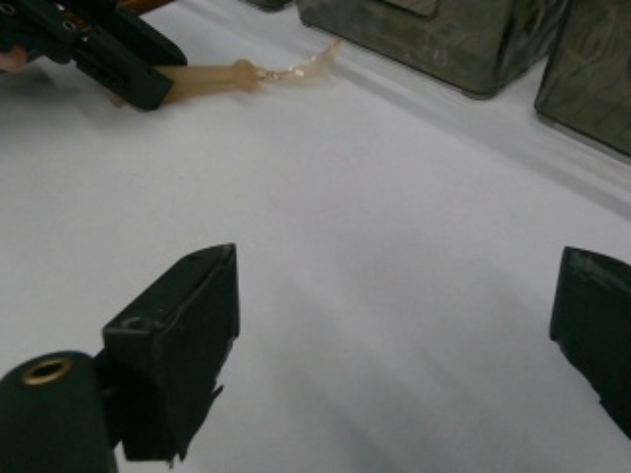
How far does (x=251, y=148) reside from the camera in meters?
0.21

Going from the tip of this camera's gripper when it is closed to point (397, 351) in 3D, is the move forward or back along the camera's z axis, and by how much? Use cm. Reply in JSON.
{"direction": "forward", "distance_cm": 2.3}

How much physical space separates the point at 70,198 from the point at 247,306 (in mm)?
109

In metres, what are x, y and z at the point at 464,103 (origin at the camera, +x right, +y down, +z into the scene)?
(0.075, -0.067, 0.210)

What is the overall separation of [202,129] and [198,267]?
0.16 meters

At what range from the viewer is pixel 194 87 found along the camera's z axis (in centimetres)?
24.4

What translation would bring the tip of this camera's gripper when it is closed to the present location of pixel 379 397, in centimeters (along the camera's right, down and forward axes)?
(0.0, 4.1, 1.5)

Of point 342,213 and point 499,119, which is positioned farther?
point 499,119

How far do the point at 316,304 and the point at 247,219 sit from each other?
0.05m

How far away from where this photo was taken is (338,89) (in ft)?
0.76

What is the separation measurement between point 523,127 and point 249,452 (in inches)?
6.97

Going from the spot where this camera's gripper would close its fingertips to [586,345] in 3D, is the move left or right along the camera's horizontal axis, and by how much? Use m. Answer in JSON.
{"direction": "right", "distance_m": 0.036}

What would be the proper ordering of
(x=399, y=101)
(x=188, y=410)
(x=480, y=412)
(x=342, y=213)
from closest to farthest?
1. (x=188, y=410)
2. (x=480, y=412)
3. (x=342, y=213)
4. (x=399, y=101)

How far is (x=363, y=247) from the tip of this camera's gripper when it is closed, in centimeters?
5.1

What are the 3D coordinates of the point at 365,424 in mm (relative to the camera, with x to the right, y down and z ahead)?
(15, 54, 121)

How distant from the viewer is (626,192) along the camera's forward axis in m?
0.16

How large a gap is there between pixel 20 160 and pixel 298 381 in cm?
18.9

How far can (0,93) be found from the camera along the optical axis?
27.2 cm

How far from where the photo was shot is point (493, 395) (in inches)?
4.76

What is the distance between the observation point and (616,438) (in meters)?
0.11

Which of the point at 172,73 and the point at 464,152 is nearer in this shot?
the point at 464,152

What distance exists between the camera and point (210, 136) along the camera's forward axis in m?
0.22

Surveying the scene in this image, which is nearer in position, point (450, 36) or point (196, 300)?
point (196, 300)

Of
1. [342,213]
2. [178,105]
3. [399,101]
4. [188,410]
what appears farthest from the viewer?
[178,105]

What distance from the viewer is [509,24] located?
0.18 m

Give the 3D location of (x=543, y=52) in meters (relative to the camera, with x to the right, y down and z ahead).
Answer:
(0.123, -0.100, 0.220)

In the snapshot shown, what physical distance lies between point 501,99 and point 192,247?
16.4 centimetres
